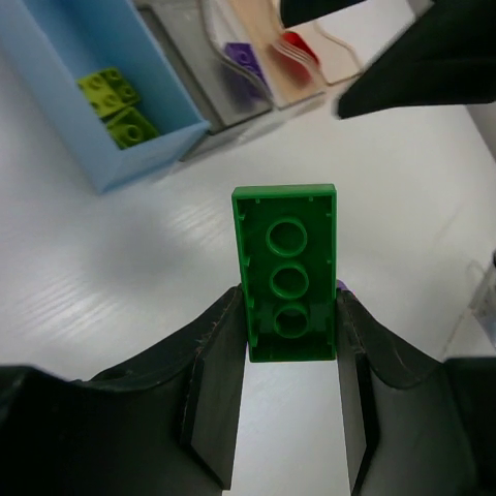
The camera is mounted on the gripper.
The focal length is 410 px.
Q: Jaw opening for the long dark green lego at <283, 222>? Reply in plain English.
A: The long dark green lego at <283, 222>: about 0.031 metres.
Q: Estimate the true distance between the blue bin at <102, 31> and the long dark green lego at <283, 222>. Reply in plain English.
A: That's roughly 0.299 metres.
